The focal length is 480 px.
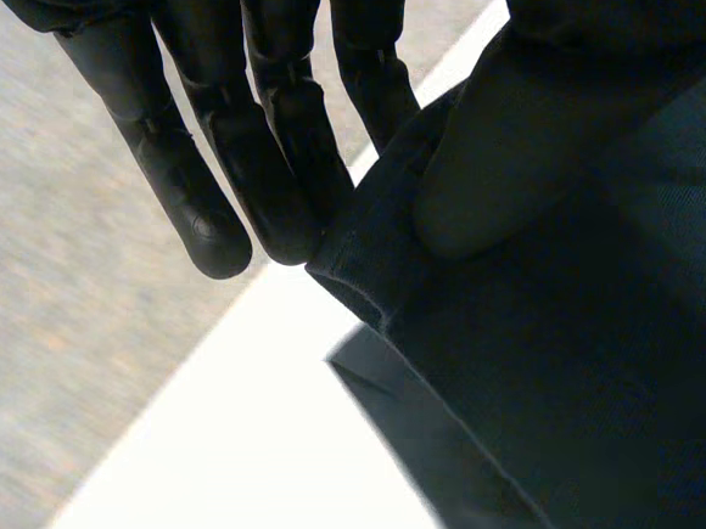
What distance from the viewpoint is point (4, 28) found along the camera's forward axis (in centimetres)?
51.6

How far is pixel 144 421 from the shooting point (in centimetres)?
60.2

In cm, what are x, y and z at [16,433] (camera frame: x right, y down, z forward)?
(-40.8, 20.5, 56.7)

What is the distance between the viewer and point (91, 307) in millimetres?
586

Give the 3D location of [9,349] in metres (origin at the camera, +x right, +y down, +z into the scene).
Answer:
(-0.406, 0.101, 0.554)

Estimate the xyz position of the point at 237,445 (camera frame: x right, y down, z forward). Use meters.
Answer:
(-0.092, 0.145, 0.378)

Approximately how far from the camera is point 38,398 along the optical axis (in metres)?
0.573

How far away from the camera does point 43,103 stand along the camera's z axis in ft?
1.770

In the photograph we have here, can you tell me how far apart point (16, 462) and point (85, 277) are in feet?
0.791

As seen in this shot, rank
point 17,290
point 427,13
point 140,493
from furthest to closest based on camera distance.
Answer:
1. point 427,13
2. point 17,290
3. point 140,493

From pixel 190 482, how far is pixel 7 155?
1.380 feet

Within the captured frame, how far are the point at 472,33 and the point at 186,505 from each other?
72.1 cm

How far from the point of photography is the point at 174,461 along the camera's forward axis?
0.447 metres

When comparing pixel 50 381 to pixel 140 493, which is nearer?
pixel 140 493

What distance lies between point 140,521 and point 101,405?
0.241m

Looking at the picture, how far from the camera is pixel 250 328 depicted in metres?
0.542

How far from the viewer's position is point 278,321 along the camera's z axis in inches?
19.49

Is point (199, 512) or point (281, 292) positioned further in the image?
point (281, 292)

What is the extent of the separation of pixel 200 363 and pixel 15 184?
29.6cm

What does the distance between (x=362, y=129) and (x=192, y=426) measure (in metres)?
0.466

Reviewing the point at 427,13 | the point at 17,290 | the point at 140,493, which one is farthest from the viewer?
the point at 427,13

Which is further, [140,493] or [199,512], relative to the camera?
[140,493]

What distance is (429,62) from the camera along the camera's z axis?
0.742m
